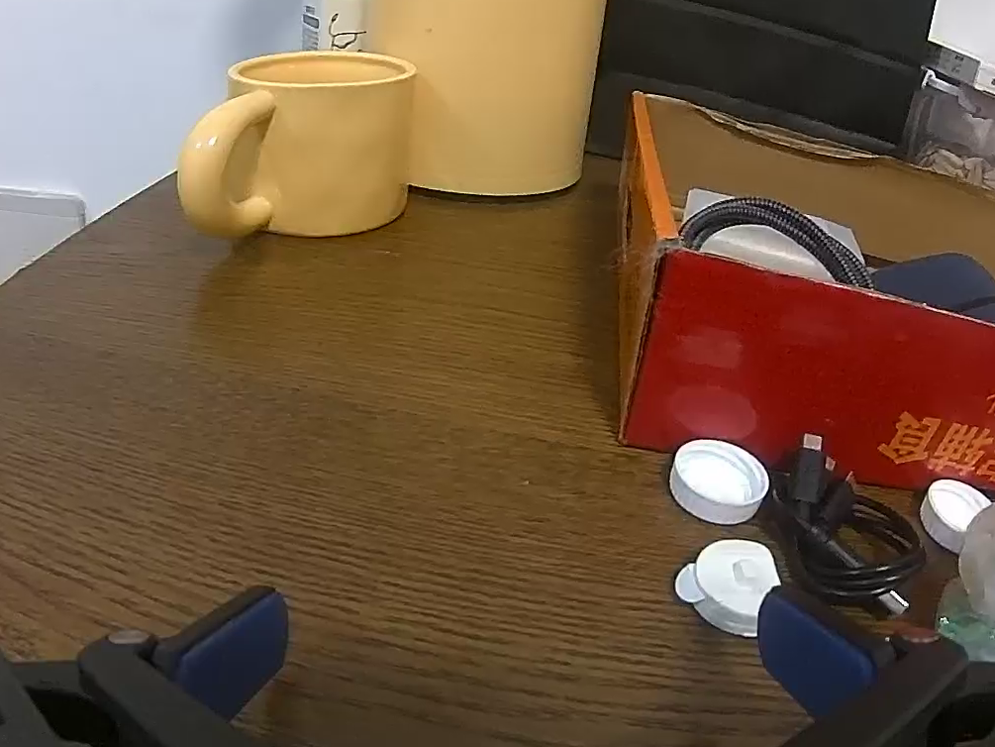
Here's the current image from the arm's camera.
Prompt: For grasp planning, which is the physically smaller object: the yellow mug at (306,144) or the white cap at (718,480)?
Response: the white cap

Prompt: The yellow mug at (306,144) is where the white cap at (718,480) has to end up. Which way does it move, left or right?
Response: left

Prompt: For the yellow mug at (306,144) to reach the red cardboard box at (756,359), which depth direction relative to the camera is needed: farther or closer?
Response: closer

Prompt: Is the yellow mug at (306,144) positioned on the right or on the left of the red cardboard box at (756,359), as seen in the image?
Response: left

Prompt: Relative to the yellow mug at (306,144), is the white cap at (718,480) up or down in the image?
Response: down

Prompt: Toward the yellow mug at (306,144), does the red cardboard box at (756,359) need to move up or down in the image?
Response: up

